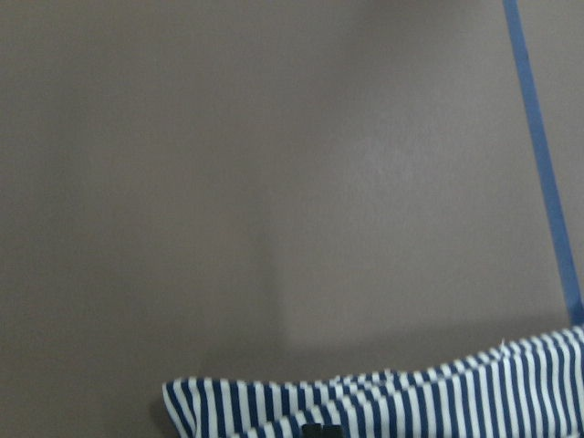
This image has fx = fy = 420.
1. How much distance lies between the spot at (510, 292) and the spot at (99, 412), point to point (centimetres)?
20.0 cm.
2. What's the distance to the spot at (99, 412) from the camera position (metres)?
0.176 m.
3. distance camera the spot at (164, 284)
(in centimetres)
19.3 cm.
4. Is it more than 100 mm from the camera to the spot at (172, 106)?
Yep.
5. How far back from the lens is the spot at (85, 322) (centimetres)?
18.5 cm.
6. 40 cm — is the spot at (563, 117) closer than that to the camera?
Yep.
